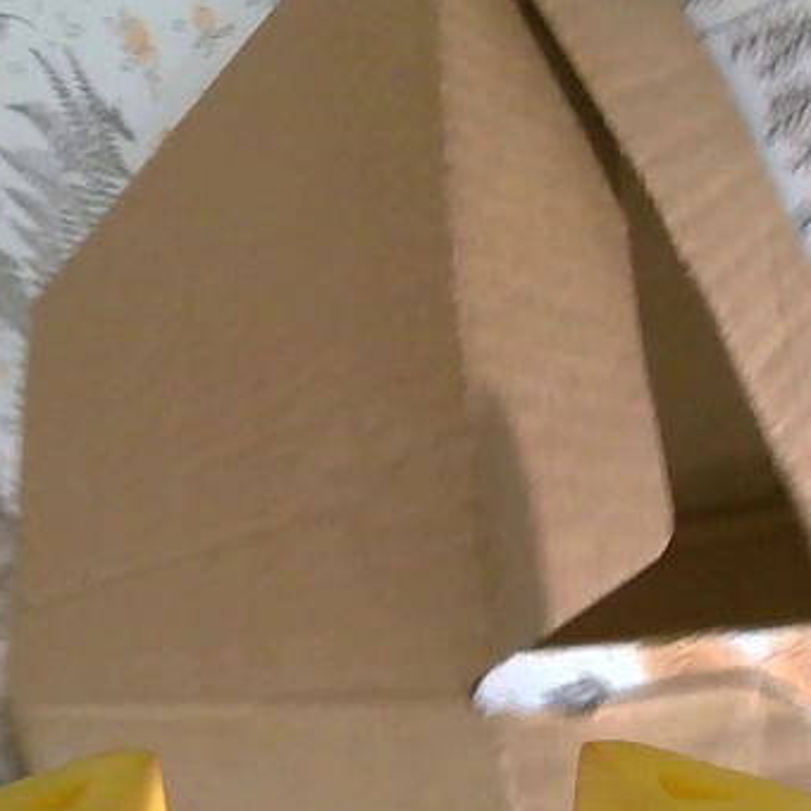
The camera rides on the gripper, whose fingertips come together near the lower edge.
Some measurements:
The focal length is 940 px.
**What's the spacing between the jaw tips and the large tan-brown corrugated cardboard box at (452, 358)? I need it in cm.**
7.5 cm.

